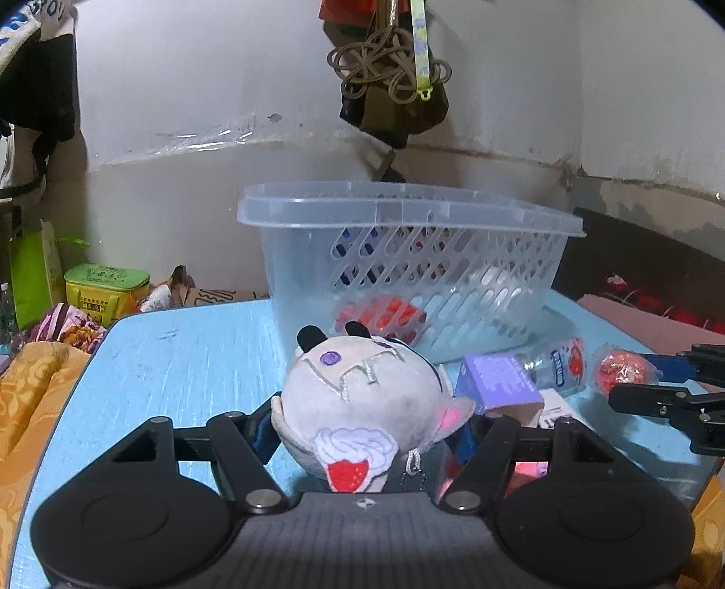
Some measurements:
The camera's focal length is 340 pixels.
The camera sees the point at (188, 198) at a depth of 0.85 m.
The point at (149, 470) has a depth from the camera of 0.06 m.
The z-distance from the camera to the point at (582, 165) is 1.08 m.
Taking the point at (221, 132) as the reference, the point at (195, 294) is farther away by 0.16 m.
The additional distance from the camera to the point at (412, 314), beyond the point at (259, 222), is 0.06 m.
